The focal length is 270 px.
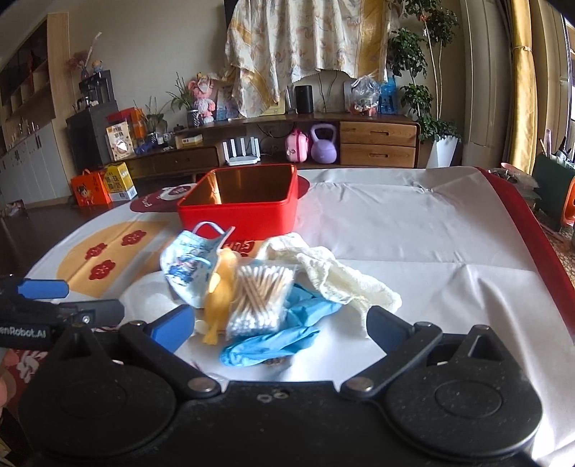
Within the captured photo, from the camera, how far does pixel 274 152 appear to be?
6.568ft

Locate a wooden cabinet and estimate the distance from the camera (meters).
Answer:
(377, 144), 1.525 meters

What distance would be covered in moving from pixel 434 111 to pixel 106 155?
2.67 meters

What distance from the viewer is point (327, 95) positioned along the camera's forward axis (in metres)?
1.72

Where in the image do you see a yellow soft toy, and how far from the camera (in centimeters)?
[219, 298], 25.6 centimeters

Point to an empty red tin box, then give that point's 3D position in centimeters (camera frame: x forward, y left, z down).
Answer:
(237, 212), at (38.6, 6.5, -4.8)

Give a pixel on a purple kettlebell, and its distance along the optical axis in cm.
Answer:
[323, 145], 162.8 cm

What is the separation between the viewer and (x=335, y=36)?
1333 mm

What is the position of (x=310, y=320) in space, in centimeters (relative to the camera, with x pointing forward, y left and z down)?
(23.2, -2.5, 6.8)

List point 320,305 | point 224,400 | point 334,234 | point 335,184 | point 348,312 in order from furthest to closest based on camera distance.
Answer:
point 335,184 > point 334,234 > point 348,312 > point 320,305 > point 224,400

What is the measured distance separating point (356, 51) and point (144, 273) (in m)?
1.84

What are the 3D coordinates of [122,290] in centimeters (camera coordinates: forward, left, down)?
(33.2, 22.9, 6.6)

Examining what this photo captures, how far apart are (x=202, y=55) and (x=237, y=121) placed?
0.70 metres

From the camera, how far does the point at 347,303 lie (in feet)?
0.82

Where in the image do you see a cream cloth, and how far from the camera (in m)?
[341,273], 0.270 m

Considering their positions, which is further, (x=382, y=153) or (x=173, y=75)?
(x=173, y=75)

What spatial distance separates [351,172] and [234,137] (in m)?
1.45

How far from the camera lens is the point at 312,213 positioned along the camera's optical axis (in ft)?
1.53

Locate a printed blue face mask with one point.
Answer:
[190,266]

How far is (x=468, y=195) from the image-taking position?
435mm

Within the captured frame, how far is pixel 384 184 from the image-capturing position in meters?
0.56

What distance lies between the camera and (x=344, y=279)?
0.27 m
